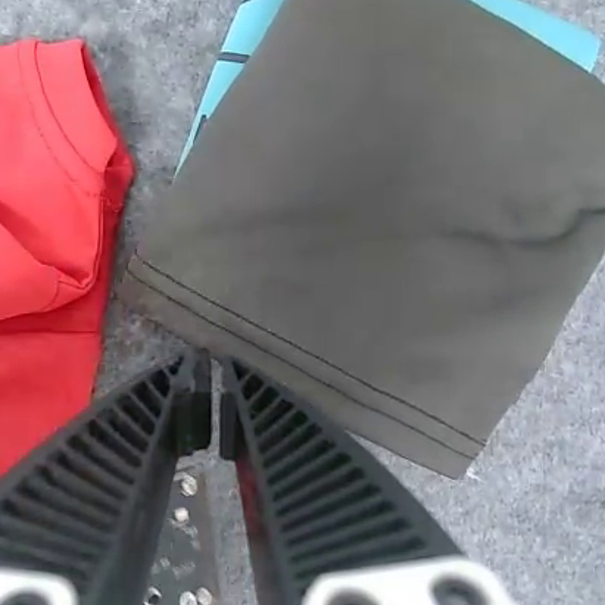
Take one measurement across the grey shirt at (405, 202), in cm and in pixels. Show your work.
Actual span ≈ 16.8 cm
Edge pixels: (199, 109), (585, 284)
Span in the image = √((585 − 199)² + (284 − 109)²) = 424 px
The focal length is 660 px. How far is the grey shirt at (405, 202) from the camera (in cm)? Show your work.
Distance = focal length × actual span ÷ span in the image = 660 × 16.8 ÷ 424 = 26.2 cm
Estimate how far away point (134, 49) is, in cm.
29.8
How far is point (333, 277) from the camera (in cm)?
25.1
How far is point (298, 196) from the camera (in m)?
0.25
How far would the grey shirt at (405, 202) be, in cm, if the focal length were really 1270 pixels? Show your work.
Distance = focal length × actual span ÷ span in the image = 1270 × 16.8 ÷ 424 = 50.3 cm
